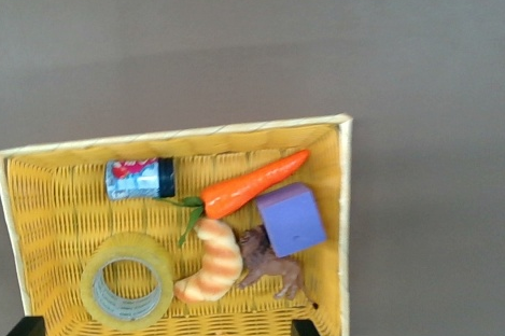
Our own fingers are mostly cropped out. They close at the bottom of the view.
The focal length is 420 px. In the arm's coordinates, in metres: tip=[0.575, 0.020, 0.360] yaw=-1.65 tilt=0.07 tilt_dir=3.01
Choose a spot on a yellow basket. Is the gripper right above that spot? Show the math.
Yellow basket: pixel (59, 210)
Spot straight below the gripper: (189, 171)
Gap right in the picture ≈ -0.164 m
Gap up in the picture ≈ -0.048 m
Picture right, in the arm's axes = (cos(yaw), sin(yaw)) = (cos(-1.65), sin(-1.65)) = (-0.079, -0.997)
Picture up, in the arm's axes = (-sin(yaw), cos(yaw)) = (0.997, -0.079)
Move = gap right × picture right + gap up × picture up = -0.164 × (-0.079, -0.997) + (-0.048) × (0.997, -0.079) = (-0.035, 0.167) m
Target = tip + move = (0.575, 0.020) + (-0.035, 0.167) = (0.540, 0.187) m
Length of the move = √((-0.035)² + 0.167²) = 0.171 m
Lined up (within 0.02 m)? 0.171 ≥ 0.02, so no
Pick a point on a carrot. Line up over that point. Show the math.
Carrot: pixel (224, 197)
Spot straight below the gripper: (189, 171)
Gap right in the picture ≈ 0.042 m
Gap up in the picture ≈ -0.027 m
Picture right, in the arm's axes = (cos(yaw), sin(yaw)) = (cos(-1.65), sin(-1.65)) = (-0.079, -0.997)
Picture up, in the arm's axes = (-sin(yaw), cos(yaw)) = (0.997, -0.079)
Move = gap right × picture right + gap up × picture up = 0.042 × (-0.079, -0.997) + (-0.027) × (0.997, -0.079) = (-0.030, -0.040) m
Target = tip + move = (0.575, 0.020) + (-0.030, -0.040) = (0.545, -0.020) m
Length of the move = √((-0.030)² + (-0.040)²) = 0.050 m
Lined up before moving (within 0.02 m)? 0.050 ≥ 0.02, so no
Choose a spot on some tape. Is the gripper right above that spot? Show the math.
Tape: pixel (128, 315)
Spot straight below the gripper: (189, 171)
Gap right in the picture ≈ -0.076 m
Gap up in the picture ≈ -0.172 m
Picture right, in the arm's axes = (cos(yaw), sin(yaw)) = (cos(-1.65), sin(-1.65)) = (-0.079, -0.997)
Picture up, in the arm's axes = (-sin(yaw), cos(yaw)) = (0.997, -0.079)
Move = gap right × picture right + gap up × picture up = -0.076 × (-0.079, -0.997) + (-0.172) × (0.997, -0.079) = (-0.165, 0.089) m
Target = tip + move = (0.575, 0.020) + (-0.165, 0.089) = (0.410, 0.109) m
Length of the move = √((-0.165)² + 0.089²) = 0.187 m
Lined up (within 0.02 m)? 0.187 ≥ 0.02, so no
